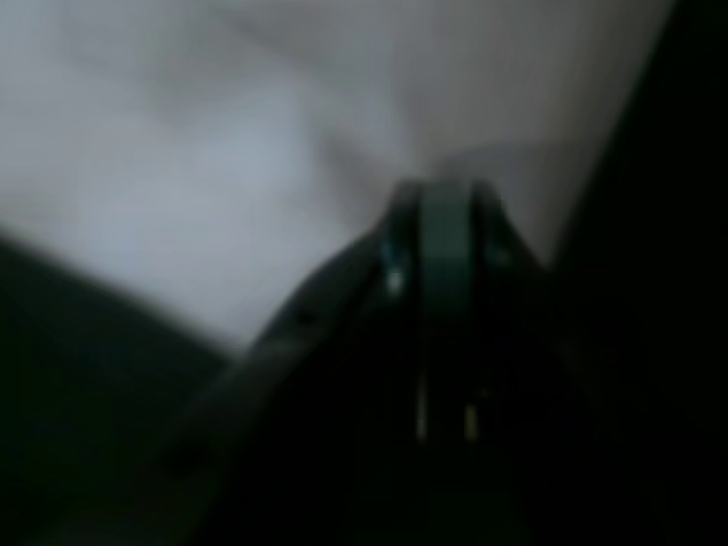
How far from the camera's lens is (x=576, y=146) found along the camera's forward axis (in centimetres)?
13.0

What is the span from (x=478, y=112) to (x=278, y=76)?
0.044 m

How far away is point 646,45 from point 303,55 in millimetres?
72

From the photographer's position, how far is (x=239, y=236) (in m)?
0.150

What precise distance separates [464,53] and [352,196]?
0.040 meters

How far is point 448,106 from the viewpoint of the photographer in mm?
132

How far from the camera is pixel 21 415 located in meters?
0.174

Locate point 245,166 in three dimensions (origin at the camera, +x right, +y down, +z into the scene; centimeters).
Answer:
(-2.6, -2.4, 14.5)

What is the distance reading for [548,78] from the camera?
0.126 meters

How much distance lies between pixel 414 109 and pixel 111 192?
74 millimetres

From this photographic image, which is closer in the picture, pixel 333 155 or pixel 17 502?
pixel 333 155

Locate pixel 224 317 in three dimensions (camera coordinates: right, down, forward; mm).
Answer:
(-33, 10, 157)

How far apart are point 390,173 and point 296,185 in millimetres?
22

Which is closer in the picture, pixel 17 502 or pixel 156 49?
pixel 156 49

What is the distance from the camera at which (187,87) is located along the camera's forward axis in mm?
142

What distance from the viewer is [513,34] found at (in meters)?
0.125

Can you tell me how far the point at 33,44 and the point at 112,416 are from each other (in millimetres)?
92

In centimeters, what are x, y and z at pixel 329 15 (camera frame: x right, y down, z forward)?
(-0.7, -5.4, 13.1)

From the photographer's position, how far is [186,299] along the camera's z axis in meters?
0.158

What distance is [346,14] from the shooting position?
0.428 ft
